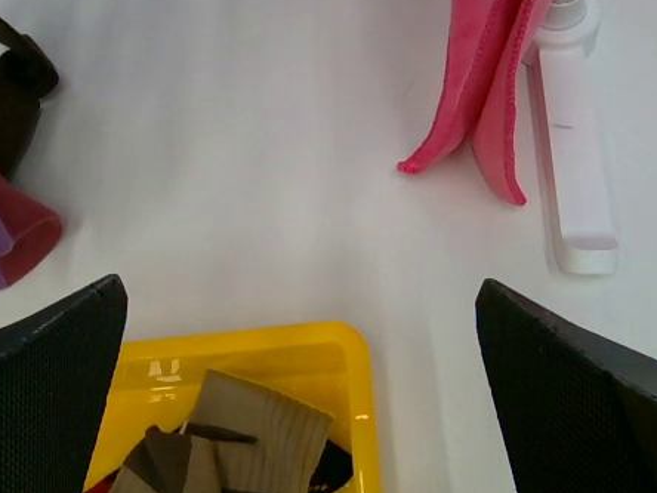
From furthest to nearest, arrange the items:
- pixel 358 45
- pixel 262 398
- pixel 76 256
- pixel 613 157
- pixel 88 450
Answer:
pixel 358 45 > pixel 76 256 > pixel 613 157 > pixel 262 398 > pixel 88 450

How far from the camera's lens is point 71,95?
466mm

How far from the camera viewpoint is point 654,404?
7.7 cm

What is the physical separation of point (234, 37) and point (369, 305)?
9.84 inches

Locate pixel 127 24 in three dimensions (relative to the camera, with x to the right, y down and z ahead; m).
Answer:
(-0.174, -0.192, 0.488)

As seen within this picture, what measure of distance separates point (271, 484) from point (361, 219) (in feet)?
0.56

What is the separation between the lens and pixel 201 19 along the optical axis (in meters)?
0.47

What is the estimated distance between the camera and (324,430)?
30.1cm

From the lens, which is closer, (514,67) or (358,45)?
(514,67)

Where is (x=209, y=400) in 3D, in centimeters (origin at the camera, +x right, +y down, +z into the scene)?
(-6.4, 8.2, 31.2)

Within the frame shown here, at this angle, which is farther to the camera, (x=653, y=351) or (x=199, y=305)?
(x=199, y=305)

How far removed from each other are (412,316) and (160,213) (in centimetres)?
19.0

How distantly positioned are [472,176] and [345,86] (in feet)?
0.39

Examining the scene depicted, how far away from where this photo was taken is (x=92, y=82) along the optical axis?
468 mm

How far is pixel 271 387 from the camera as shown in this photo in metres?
0.33

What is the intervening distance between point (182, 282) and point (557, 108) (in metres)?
0.27

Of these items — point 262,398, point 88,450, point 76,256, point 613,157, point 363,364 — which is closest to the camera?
point 88,450

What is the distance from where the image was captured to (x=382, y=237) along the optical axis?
0.37 m

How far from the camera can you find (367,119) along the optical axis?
1.347ft

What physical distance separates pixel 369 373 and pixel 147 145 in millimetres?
256

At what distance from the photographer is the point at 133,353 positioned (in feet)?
1.01

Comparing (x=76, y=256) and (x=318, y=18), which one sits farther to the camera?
(x=318, y=18)

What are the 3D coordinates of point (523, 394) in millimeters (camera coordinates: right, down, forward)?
(40, 31, 122)
